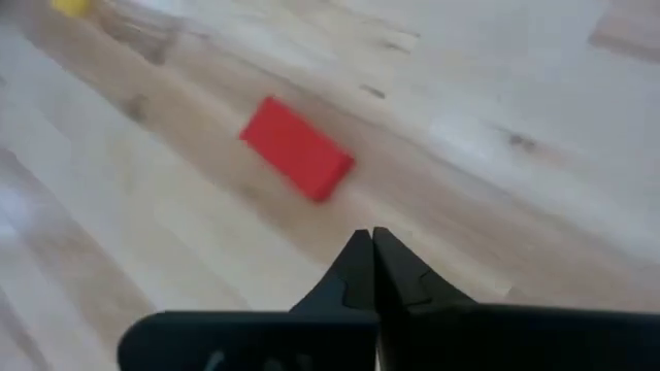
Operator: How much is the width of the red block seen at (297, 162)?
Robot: 3.0 centimetres
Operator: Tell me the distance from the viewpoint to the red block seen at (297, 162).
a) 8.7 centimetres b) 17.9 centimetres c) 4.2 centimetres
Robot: b
